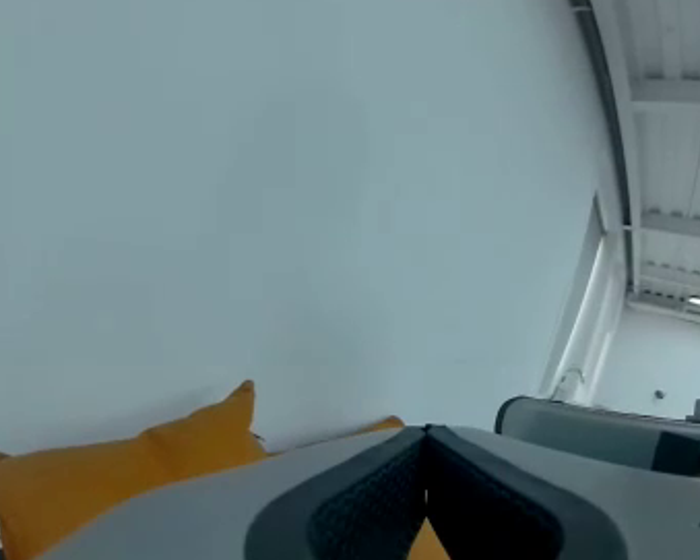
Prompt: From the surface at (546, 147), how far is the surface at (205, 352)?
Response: Straight line: 135.0 cm.

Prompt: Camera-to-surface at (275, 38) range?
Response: That's 43.0 cm.

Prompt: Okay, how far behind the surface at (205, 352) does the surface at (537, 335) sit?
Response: 87.0 cm.

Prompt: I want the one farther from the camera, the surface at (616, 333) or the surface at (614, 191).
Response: The surface at (616, 333) is deeper.

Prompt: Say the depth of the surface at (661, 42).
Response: About 92.6 cm from the camera.

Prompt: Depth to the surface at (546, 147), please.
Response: It's about 106.2 cm away.

